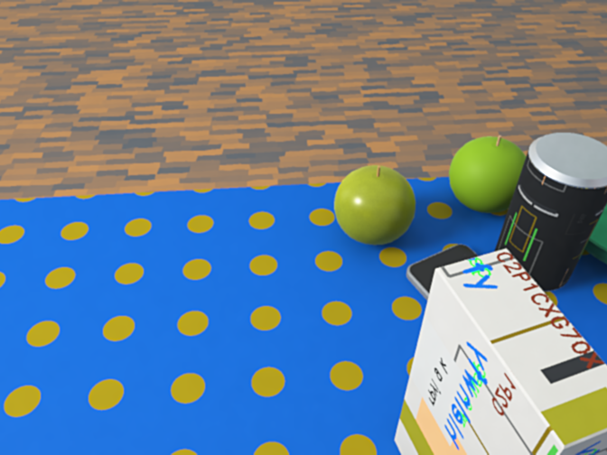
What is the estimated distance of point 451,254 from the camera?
1.620 ft

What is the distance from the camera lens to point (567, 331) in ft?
0.76

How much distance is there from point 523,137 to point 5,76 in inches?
70.35

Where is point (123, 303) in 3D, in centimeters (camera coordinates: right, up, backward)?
(-14.9, -6.3, -46.6)

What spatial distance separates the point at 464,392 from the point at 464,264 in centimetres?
6.0

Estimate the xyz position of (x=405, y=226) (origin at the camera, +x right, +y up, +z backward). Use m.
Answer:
(0.088, 0.001, -0.483)

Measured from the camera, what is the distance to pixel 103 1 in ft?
8.20

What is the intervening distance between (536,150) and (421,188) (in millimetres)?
168

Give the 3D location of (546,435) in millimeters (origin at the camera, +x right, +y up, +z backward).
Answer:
(90, -77, -204)

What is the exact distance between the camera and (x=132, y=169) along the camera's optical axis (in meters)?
1.63

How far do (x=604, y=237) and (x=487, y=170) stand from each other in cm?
13.1

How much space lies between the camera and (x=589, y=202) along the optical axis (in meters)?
0.40

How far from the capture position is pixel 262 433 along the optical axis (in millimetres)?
384

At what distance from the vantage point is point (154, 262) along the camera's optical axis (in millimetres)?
499

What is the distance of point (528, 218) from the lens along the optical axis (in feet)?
1.41

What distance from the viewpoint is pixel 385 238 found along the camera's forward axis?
484 mm
